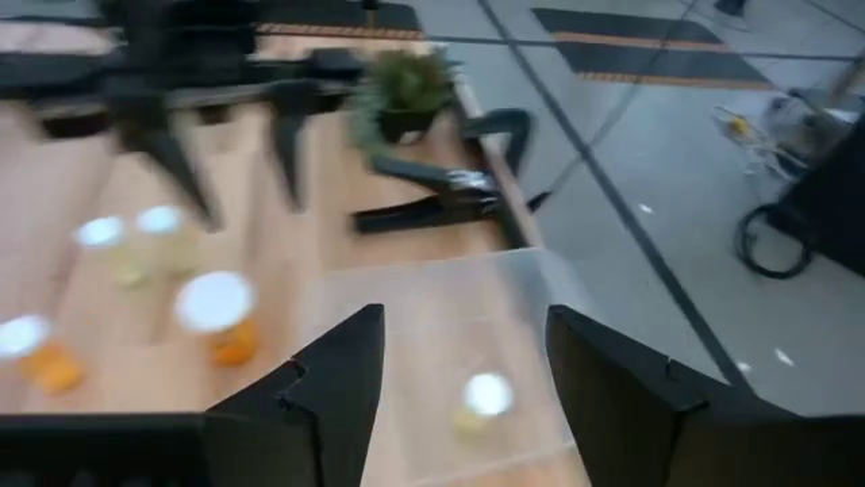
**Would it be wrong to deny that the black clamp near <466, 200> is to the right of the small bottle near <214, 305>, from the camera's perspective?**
yes

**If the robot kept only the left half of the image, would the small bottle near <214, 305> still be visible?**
yes

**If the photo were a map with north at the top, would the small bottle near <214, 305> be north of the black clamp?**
no

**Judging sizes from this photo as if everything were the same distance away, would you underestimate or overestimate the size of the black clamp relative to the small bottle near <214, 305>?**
underestimate

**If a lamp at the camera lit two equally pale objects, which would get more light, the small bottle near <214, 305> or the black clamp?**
the small bottle

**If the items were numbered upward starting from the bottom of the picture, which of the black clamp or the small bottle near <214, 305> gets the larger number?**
the black clamp

